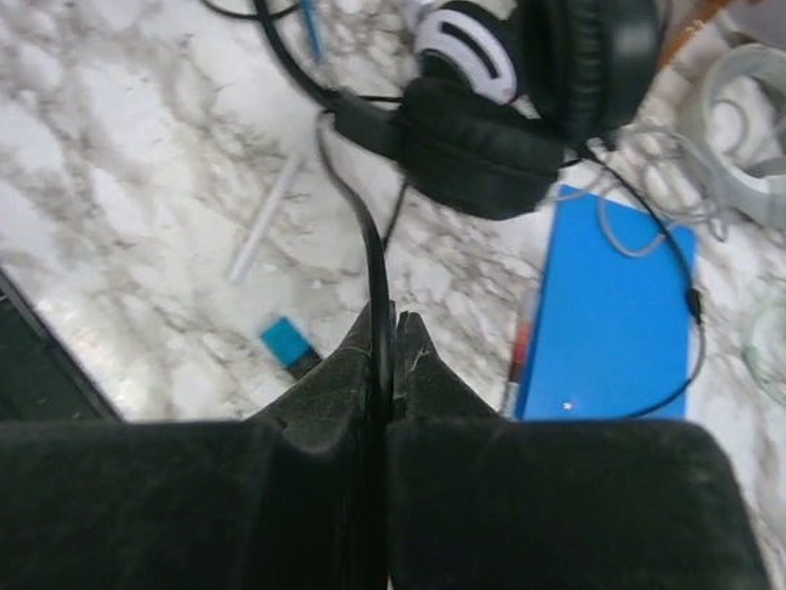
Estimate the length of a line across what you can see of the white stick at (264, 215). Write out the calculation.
Physical span ≈ 12.4 cm
Endpoints: (232, 283), (297, 150)
Apparent span = √((297 - 232)² + (283 - 150)²) = 148 px
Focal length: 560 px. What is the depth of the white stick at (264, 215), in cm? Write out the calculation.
Depth = focal length × physical span / apparent span = 560 × 12.4 / 148 = 46.9 cm
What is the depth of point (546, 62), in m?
0.293
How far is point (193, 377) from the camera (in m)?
0.436
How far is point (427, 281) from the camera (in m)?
0.497
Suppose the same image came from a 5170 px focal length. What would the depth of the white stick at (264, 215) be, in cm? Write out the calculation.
Depth = focal length × physical span / apparent span = 5170 × 12.4 / 148 = 433.2 cm
